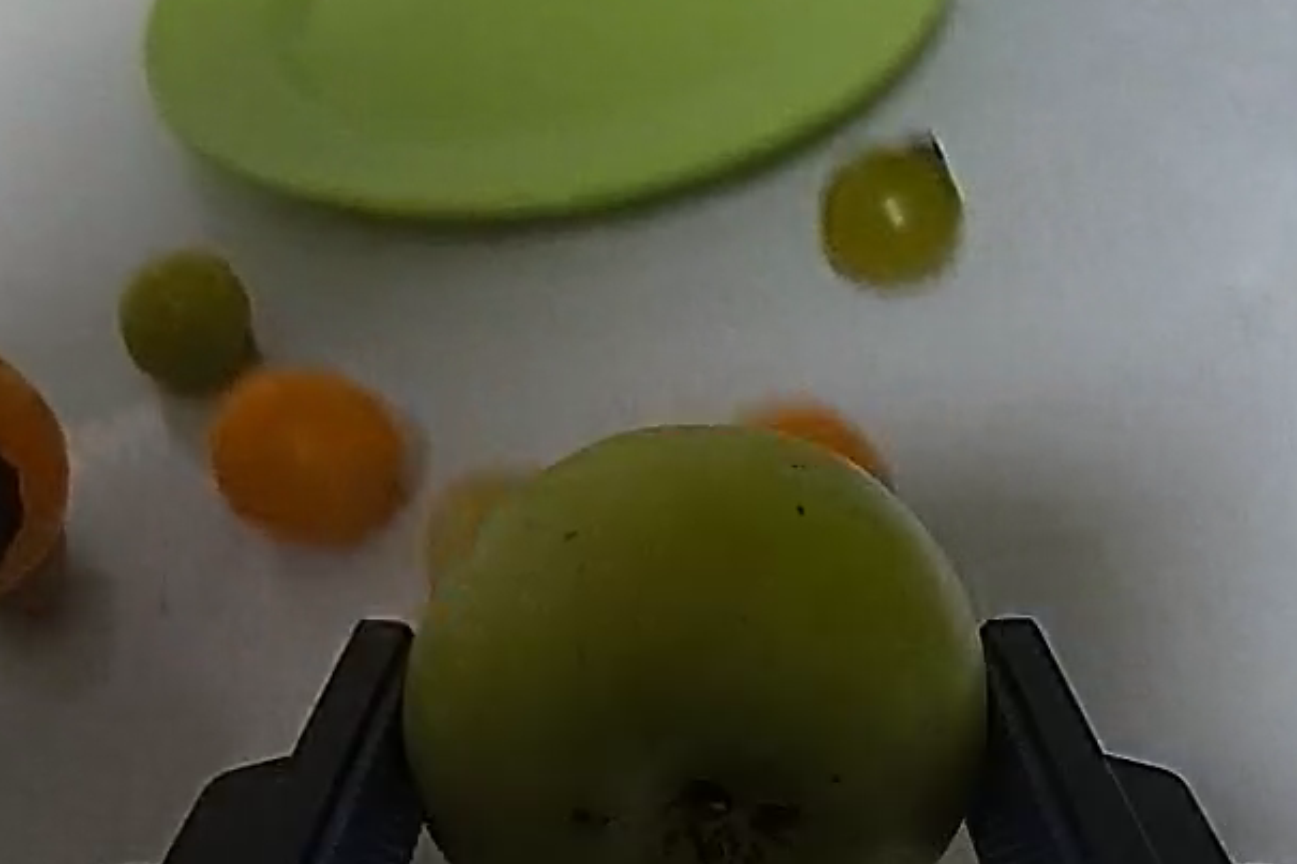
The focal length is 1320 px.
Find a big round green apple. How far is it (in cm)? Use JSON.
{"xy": [695, 699], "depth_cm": 9.2}
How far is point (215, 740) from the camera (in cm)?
20.9
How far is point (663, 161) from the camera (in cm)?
28.2
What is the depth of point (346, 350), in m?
0.273
